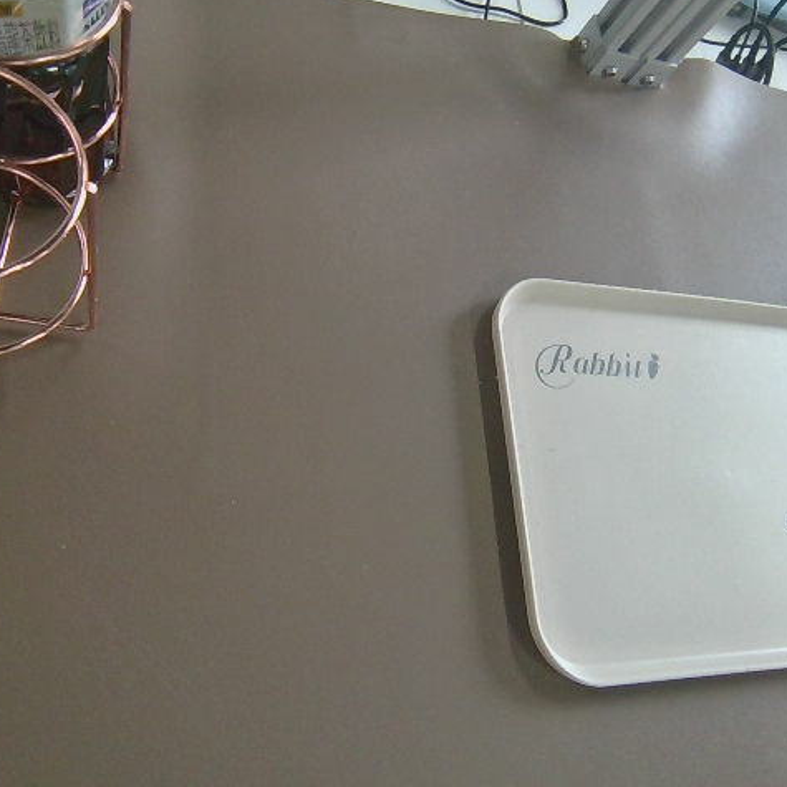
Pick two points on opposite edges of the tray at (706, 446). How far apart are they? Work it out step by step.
True size ≈ 22.2 cm
Edge pixels: (691, 297), (728, 672)
Apparent size = √((728 - 691)² + (672 - 297)²) = 377 px
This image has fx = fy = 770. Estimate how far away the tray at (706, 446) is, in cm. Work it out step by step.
Distance from the camera = focal length × true size / apparent size = 770 × 22.2 / 377 = 45.3 cm
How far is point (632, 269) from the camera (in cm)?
48.7
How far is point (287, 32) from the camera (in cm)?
45.7
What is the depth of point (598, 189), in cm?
50.1
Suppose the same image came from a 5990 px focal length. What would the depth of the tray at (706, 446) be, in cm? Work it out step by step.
Distance from the camera = focal length × true size / apparent size = 5990 × 22.2 / 377 = 352.7 cm
